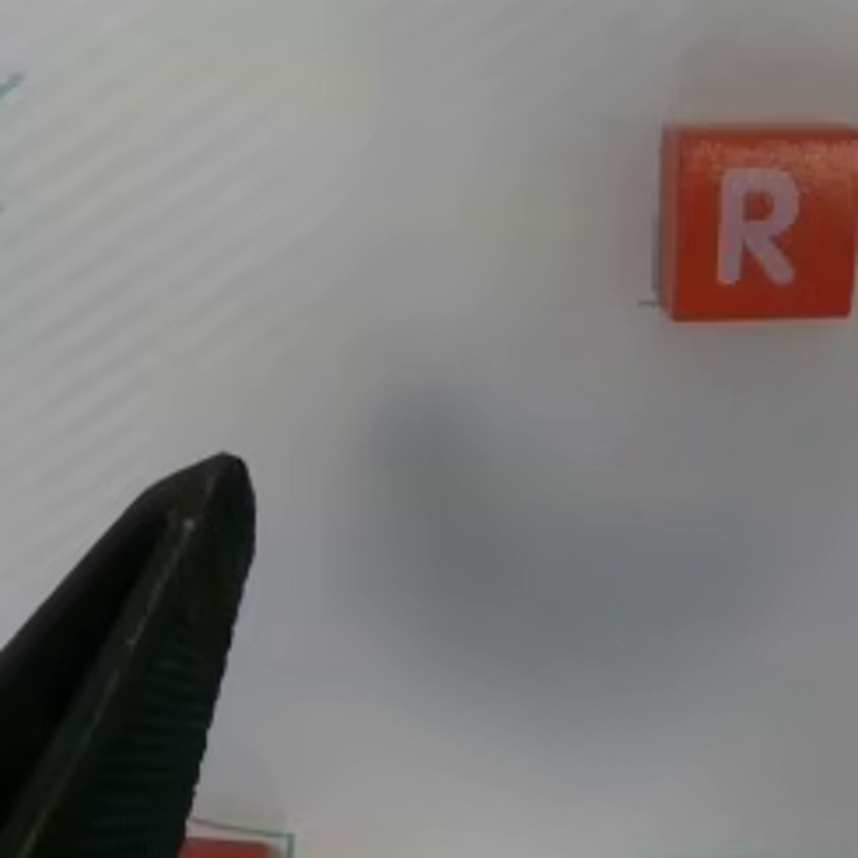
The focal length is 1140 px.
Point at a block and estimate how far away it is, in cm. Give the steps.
Location: (761, 180)
Opposite edges: (759, 318), (763, 126)
Apparent size = √((763 − 759)² + (318 − 126)²) = 192 px
Physical size ≈ 2.9 cm
Distance from the camera = focal length × physical size / apparent size = 1140 × 2.9 / 192 = 17.2 cm
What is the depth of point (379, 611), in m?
0.210
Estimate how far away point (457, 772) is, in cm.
22.7
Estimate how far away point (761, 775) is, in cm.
23.6
